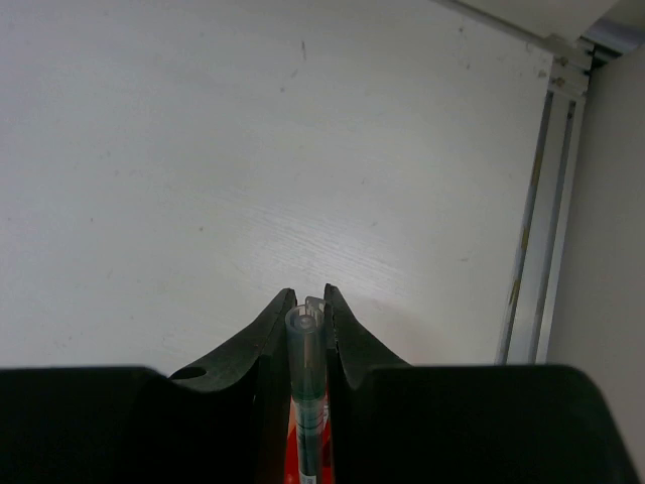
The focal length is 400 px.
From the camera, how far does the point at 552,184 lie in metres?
0.428

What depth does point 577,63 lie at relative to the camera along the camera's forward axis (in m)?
0.466

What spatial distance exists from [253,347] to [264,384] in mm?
19

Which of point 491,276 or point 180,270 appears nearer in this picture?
point 180,270

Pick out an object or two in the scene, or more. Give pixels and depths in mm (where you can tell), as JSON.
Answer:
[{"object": "metal rail", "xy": [534, 222], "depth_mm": 412}, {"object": "clear cap", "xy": [306, 354]}]

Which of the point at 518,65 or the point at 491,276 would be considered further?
the point at 518,65

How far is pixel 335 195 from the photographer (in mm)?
362

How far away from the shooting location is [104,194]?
0.327m

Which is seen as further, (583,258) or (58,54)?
(583,258)

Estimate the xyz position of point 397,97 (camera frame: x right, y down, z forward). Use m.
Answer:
(0.073, -0.147, 0.396)

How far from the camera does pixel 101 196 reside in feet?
1.071

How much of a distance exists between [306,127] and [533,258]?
0.263 m

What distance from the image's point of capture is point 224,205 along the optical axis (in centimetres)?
34.3

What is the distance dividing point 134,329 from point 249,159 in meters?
0.170

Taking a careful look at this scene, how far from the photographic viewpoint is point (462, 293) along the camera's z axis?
0.363 meters

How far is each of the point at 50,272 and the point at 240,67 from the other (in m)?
0.241

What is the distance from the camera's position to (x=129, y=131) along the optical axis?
34.2cm

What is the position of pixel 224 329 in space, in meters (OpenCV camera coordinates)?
(-0.081, 0.068, 0.321)
